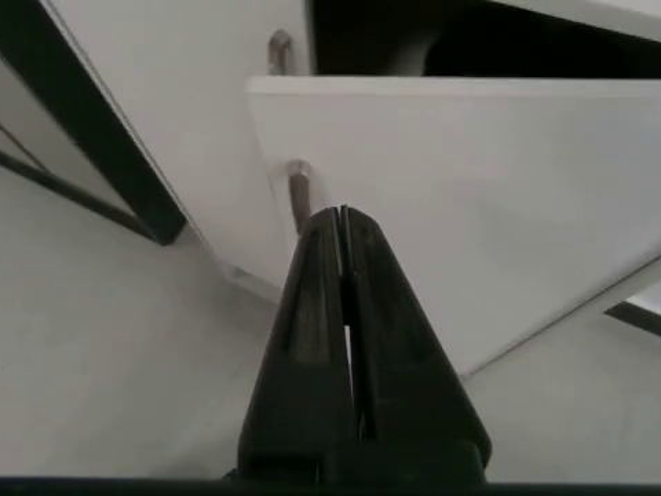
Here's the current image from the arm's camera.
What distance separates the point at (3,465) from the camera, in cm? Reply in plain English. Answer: The z-distance from the camera to the point at (3,465) is 98.8 centimeters.
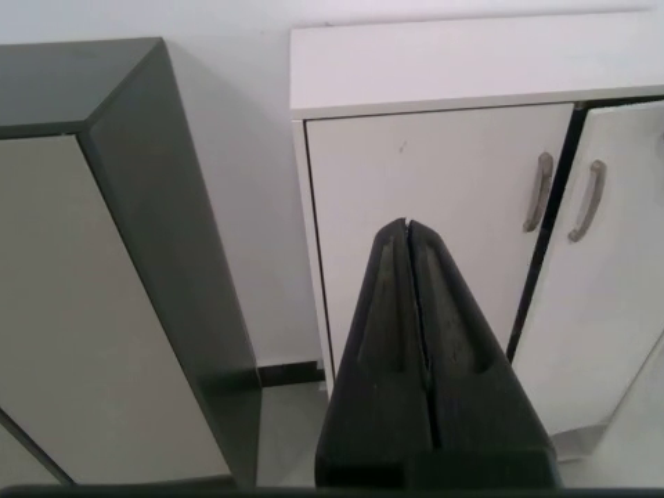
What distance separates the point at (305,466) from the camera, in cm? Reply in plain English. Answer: The z-distance from the camera to the point at (305,466) is 103.5 centimeters.
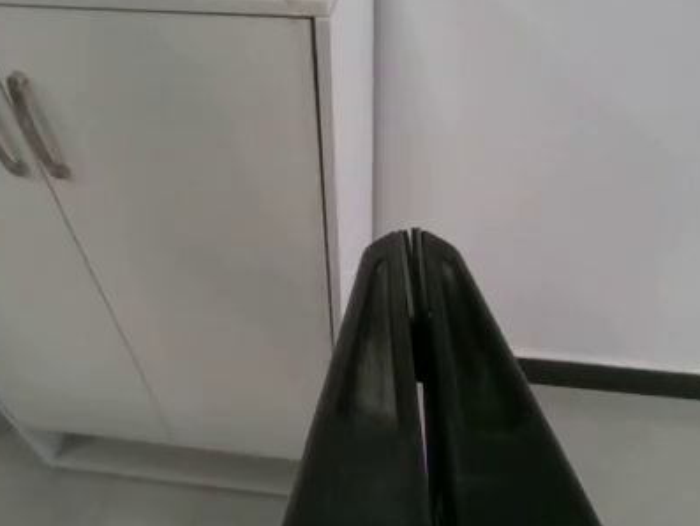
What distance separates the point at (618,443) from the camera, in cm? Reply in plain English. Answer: The z-distance from the camera to the point at (618,443) is 104.4 centimeters.
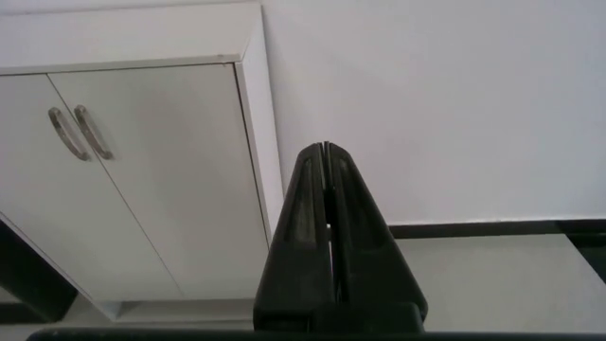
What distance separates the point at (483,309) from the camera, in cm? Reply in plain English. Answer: The z-distance from the camera to the point at (483,309) is 94.8 centimeters.
